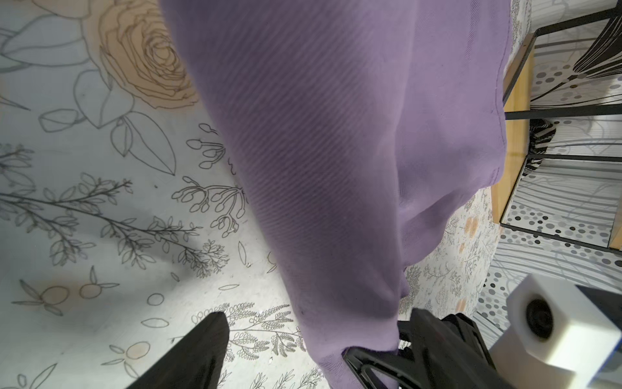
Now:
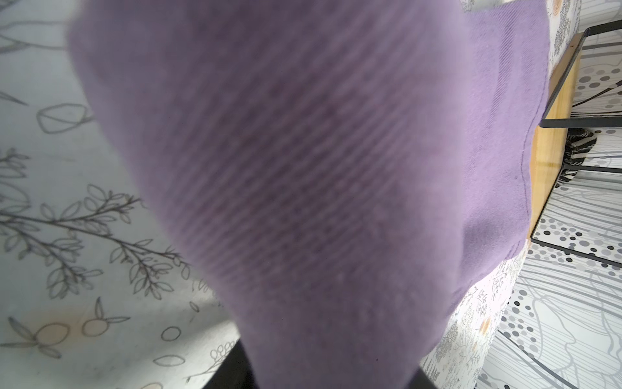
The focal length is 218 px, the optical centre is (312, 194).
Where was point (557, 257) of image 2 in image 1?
[527, 240]
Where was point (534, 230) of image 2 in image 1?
[504, 215]
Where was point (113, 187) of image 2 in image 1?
[101, 175]
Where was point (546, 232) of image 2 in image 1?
[517, 218]
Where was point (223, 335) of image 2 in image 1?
[202, 302]
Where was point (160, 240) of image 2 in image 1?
[142, 219]
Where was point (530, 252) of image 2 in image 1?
[503, 237]
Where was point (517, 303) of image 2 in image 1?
[493, 285]
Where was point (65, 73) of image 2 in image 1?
[60, 85]
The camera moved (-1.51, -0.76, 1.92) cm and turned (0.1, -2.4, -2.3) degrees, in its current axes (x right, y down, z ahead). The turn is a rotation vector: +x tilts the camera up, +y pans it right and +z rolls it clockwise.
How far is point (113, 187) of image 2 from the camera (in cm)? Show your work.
Match in image 1: (101, 175)
Lens distortion: small
Corrected for the turn = (101, 175) rotated by (-0.1, 2.4, 2.3) degrees = (119, 168)
Shift in y = 168 - 187 = -19 px
Pixels from centre = 168 - 194 = -26 px
Depth = (focal length × move down - pixels from centre × move ahead) / shift = (218 × (-0.76) - (-26) × 1.92) / (-19) = (-165.68 - (-49.92)) / (-19) = -115.76 / (-19) = 6.1 cm
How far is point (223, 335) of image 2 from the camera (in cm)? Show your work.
Match in image 1: (202, 302)
Lens distortion: small, but non-square pixels can throw off triangulation
Depth ≈ 9.6 cm
